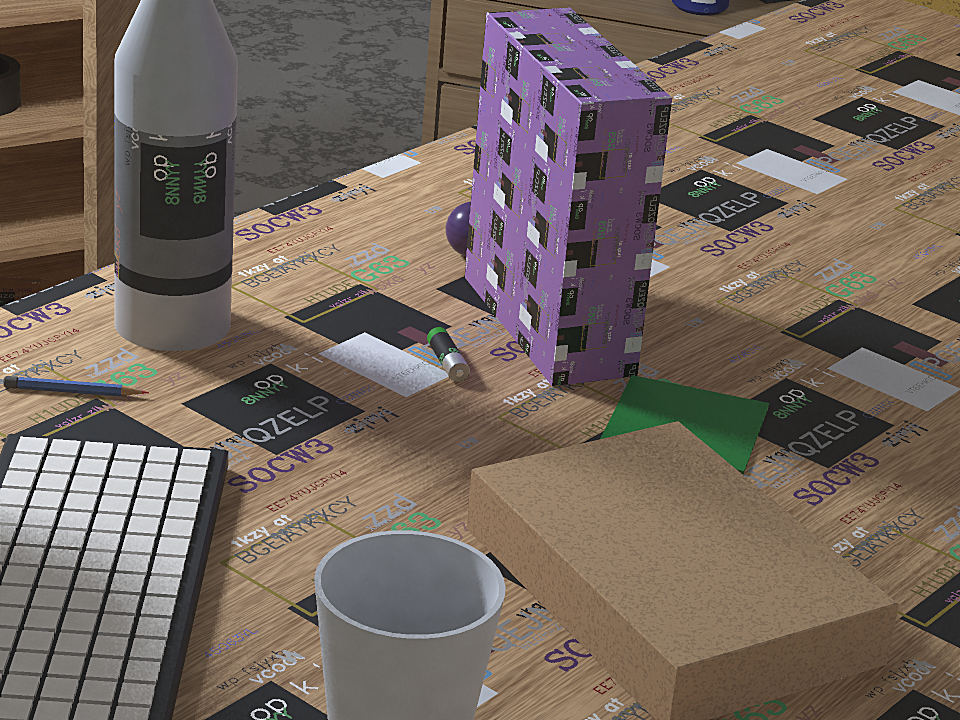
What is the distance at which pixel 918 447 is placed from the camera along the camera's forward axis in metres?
1.431

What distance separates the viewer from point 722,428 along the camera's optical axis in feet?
4.686

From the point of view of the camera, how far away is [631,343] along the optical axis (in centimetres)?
147.0

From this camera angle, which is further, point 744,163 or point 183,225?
point 744,163

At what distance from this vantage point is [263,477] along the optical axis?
134.0cm

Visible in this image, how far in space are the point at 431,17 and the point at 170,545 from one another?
1796 millimetres

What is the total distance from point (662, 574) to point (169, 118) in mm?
429

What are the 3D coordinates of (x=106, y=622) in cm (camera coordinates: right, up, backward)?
(-19.2, -13.5, -117.1)

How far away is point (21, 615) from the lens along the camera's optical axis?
3.842ft

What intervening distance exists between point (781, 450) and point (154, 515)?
399 millimetres

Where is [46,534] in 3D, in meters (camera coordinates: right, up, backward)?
(-0.236, -0.095, -1.239)

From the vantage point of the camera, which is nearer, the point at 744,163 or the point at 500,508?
the point at 500,508

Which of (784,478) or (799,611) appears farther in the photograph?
(784,478)

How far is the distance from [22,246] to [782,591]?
5.929 ft

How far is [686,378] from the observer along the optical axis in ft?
4.882

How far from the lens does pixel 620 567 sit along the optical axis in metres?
1.210

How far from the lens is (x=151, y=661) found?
45.22 inches
